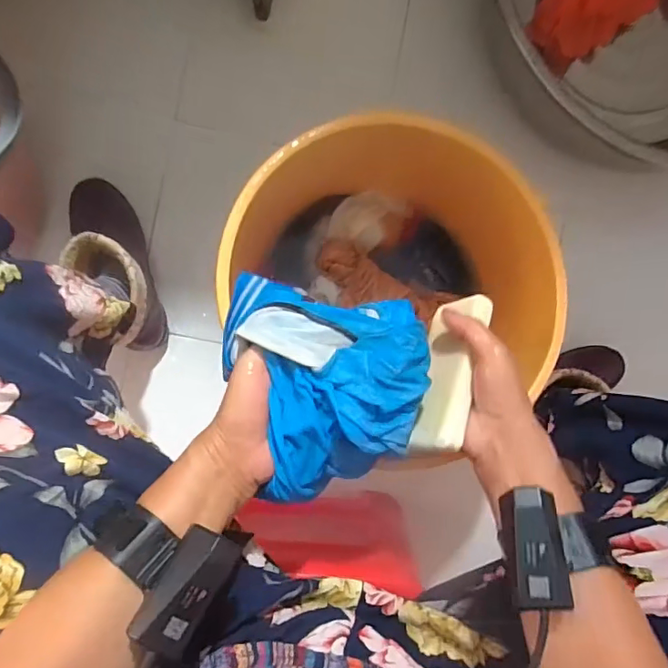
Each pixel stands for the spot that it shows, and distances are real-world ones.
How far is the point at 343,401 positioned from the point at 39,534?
0.676ft

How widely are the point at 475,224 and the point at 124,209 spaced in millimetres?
465

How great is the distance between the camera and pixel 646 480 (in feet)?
1.480

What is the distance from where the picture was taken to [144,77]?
739 millimetres

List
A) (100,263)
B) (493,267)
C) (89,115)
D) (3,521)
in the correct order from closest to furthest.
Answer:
1. (3,521)
2. (493,267)
3. (100,263)
4. (89,115)

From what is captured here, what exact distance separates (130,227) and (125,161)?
0.325 ft

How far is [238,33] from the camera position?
0.803 meters

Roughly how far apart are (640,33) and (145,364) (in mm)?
917

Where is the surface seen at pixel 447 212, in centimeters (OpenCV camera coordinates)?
(12.3, -12.8, 58.7)

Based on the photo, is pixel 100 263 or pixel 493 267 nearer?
pixel 493 267

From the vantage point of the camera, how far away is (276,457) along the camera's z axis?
1.175 ft

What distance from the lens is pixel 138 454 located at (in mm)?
379

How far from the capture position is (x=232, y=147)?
32.43 inches

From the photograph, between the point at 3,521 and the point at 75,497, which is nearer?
the point at 3,521

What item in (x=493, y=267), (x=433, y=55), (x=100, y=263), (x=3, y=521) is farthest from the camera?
(x=433, y=55)

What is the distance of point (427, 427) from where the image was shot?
0.403 metres

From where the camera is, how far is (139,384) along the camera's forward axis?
72.2 cm

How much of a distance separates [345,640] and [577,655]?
15.2cm

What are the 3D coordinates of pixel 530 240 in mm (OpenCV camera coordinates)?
(187, -85, 515)

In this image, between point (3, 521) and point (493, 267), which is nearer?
point (3, 521)

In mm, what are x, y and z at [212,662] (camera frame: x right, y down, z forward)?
(-79, 214, 314)

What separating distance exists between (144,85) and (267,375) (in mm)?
562

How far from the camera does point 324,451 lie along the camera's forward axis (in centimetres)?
36.6
